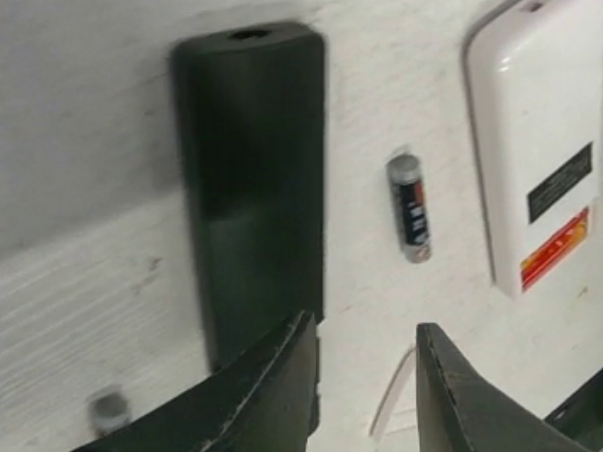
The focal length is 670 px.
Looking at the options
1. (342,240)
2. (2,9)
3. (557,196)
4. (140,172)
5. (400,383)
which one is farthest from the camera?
(400,383)

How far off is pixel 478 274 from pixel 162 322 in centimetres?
14.4

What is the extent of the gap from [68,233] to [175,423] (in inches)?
3.49

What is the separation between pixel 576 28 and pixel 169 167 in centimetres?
13.6

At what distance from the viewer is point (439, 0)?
7.66 inches

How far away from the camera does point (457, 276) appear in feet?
0.89

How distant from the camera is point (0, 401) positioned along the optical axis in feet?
0.58

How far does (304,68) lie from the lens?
164 mm

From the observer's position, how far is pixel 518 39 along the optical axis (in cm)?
19.9

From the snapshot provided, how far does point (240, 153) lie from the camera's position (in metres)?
0.17

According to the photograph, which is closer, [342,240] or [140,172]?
[140,172]

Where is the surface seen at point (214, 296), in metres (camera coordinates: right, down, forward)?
(-0.023, 0.019, 0.185)

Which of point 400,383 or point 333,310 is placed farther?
point 400,383

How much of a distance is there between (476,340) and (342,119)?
0.16 metres

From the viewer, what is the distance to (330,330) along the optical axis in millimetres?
240

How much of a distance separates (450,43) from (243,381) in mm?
141

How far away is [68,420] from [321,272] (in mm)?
82

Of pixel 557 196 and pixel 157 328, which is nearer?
pixel 157 328

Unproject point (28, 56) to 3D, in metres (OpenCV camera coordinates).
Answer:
(-0.054, -0.033, 0.141)

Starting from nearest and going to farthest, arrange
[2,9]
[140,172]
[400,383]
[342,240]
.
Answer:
[2,9], [140,172], [342,240], [400,383]

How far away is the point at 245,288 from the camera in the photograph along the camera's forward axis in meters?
0.19

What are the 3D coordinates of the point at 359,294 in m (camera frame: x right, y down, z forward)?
(0.021, 0.025, 0.239)

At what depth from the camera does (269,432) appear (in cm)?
9.6
